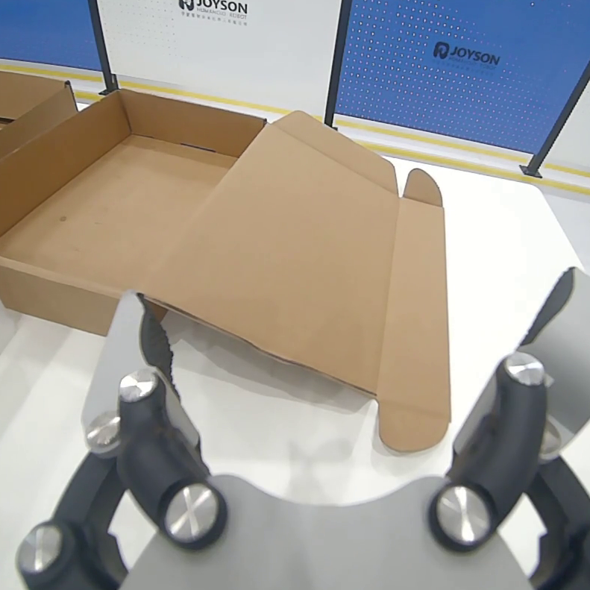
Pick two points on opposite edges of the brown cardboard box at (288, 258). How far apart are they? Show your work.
Actual size ≈ 48.4 cm
Opposite edges: (8, 155), (446, 317)
Apparent size = √((446 - 8)² + (317 - 155)²) = 467 px
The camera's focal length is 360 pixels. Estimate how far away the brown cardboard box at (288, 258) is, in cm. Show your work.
Depth = focal length × actual size / apparent size = 360 × 48.4 / 467 = 37.3 cm
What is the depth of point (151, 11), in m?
2.026
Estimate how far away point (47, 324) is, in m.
0.298
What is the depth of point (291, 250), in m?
0.342
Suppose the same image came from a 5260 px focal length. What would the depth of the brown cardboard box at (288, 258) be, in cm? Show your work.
Depth = focal length × actual size / apparent size = 5260 × 48.4 / 467 = 545.1 cm
